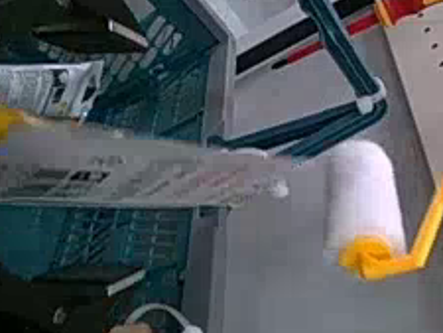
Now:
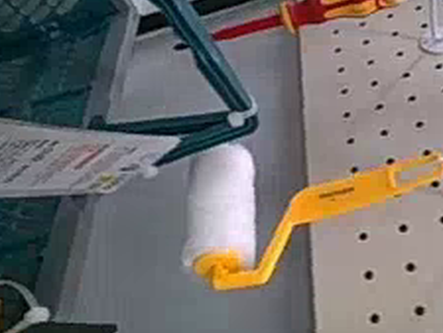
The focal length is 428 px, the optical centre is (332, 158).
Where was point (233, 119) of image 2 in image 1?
[362, 105]
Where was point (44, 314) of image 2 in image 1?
[197, 332]
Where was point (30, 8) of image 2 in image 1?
[139, 54]
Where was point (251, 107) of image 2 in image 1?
[379, 89]
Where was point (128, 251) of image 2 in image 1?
[250, 283]
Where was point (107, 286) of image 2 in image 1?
[234, 322]
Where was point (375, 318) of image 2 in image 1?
out of view
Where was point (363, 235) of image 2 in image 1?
out of view
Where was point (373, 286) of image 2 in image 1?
out of view
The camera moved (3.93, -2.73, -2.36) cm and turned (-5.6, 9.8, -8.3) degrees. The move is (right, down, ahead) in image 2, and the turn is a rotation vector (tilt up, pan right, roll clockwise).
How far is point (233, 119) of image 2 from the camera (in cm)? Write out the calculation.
In image 1: (362, 105)
Lens distortion: small
Without the rotation = (362, 105) rotated by (5.6, -9.8, 8.3) degrees = (299, 61)
Disparity in x = 299 − 233 = 66 px
Pixels from centre = 299 − 332 = -33 px
Depth = (focal length × move right − pixels from centre × move ahead) ÷ disparity = (428 × 3.93 − (-33) × (-2.36)) ÷ 66 = (1682.04 − 77.88) ÷ 66 = 1604.16 ÷ 66 = 24.3 cm
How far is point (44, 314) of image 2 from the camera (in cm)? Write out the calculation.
In image 1: (197, 332)
Lens distortion: too large to triangulate
Depth ≈ 21.1 cm
